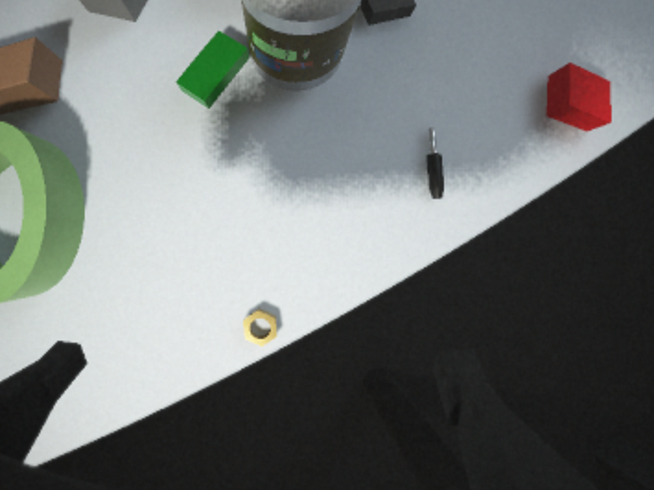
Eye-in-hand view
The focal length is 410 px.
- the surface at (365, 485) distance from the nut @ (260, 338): 48.0 inches.
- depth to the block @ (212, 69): 9.0 inches.
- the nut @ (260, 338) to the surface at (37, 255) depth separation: 2.1 inches.
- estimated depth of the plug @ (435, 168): 9.7 inches.
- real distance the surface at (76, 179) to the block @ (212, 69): 4.5 inches.
